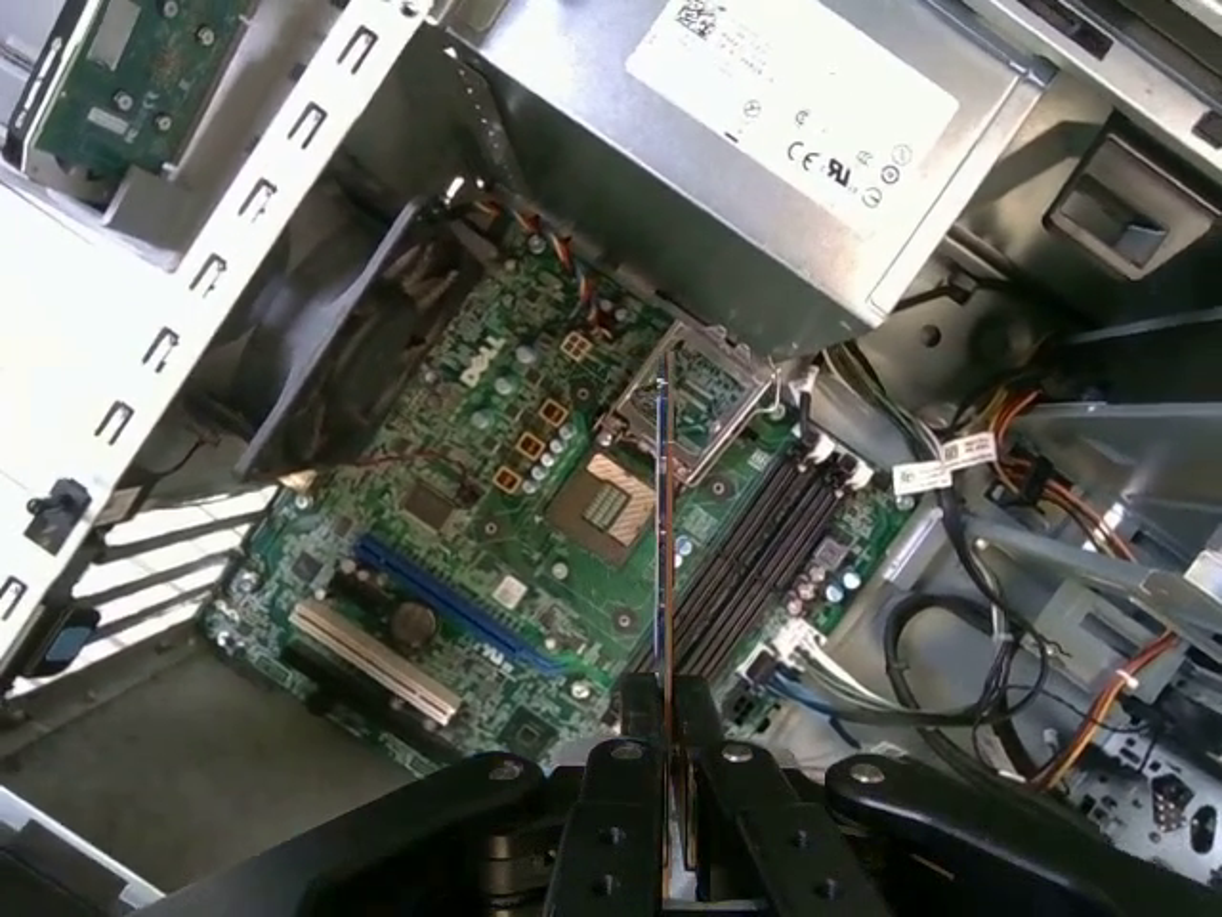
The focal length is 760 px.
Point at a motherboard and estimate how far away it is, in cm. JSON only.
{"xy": [451, 593], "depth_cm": 34.9}
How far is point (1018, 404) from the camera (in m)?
0.303
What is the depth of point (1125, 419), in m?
0.251
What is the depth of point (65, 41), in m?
0.272
